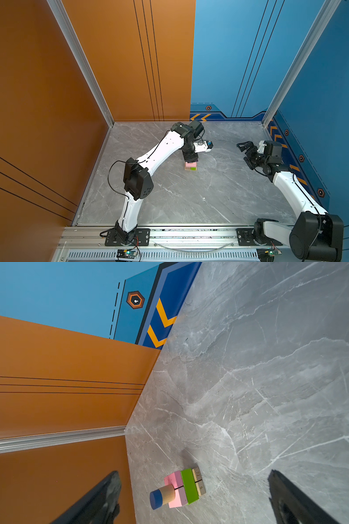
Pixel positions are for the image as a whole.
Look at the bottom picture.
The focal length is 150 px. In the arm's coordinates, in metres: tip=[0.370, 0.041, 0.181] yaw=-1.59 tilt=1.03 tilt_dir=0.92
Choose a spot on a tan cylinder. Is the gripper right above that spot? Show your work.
Tan cylinder: at (168, 493)
Going straight down, the gripper lands at: (297, 438)
Error right in the picture: about -0.214 m
Error up in the picture: about -0.130 m
Picture right, in the arm's axes = (cos(yaw), sin(yaw)) = (cos(-1.59), sin(-1.59)) = (-0.019, -1.000)
Picture up, in the arm's axes = (-sin(yaw), cos(yaw)) = (1.000, -0.019)
Move = error right * picture right + error up * picture up = -0.214 * (-0.019, -1.000) + (-0.130) * (1.000, -0.019) = (-0.126, 0.216) m
New position = tip + move = (0.370, 0.041) + (-0.126, 0.216) = (0.244, 0.257) m
Length of the move = sqrt((-0.126)^2 + 0.216^2) = 0.250 m
Lined up (within 0.02 m)? 0.250 >= 0.02, so no
